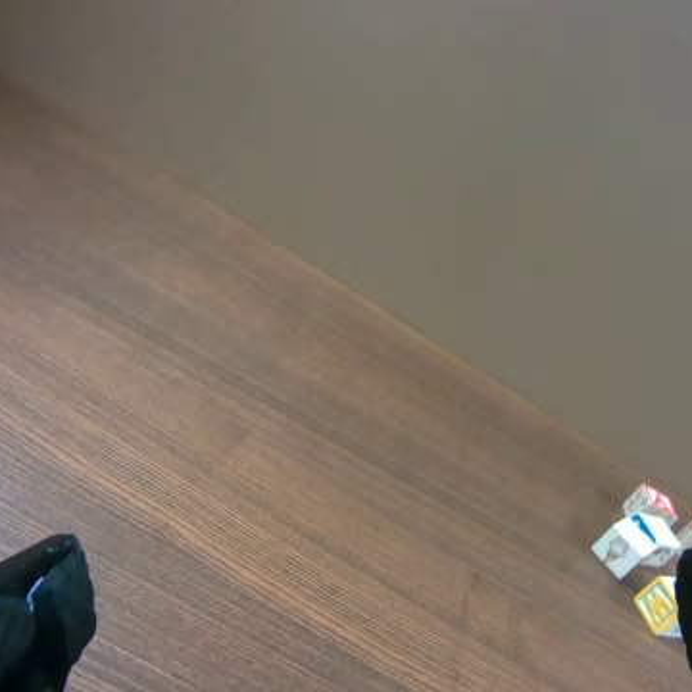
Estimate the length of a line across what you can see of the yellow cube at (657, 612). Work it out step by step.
Physical span ~ 3.5 cm
Opposite edges: (653, 582), (660, 635)
Apparent span = sqrt((660 - 653)**2 + (635 - 582)**2) = 53 px
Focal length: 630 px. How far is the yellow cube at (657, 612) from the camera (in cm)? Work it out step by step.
Distance = focal length * physical span / apparent span = 630 * 3.5 / 53 = 41.6 cm
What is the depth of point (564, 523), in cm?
48.8
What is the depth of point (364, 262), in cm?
63.1
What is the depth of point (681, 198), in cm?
54.9
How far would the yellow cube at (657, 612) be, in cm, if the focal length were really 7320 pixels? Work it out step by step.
Distance = focal length * physical span / apparent span = 7320 * 3.5 / 53 = 483.4 cm
